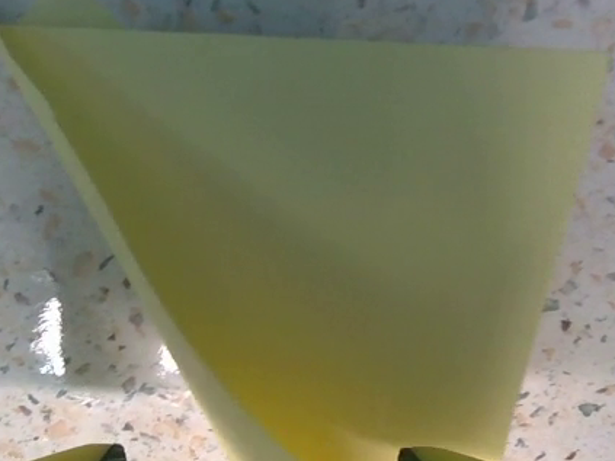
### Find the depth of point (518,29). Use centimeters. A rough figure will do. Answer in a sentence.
The range from the camera to point (518,29) is 9 centimeters.

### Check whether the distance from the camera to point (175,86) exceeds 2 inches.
yes

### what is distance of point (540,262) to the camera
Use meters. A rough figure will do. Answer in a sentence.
Point (540,262) lies at roughly 0.10 meters from the camera.

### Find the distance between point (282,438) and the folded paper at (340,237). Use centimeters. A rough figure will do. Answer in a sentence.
The direct distance between point (282,438) and the folded paper at (340,237) works out to 4 centimeters.

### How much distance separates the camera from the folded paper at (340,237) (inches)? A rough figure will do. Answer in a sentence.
Measured from the camera, the folded paper at (340,237) is 4 inches away.

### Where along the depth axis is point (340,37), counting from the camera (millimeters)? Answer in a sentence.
The depth of point (340,37) is 89 millimeters.

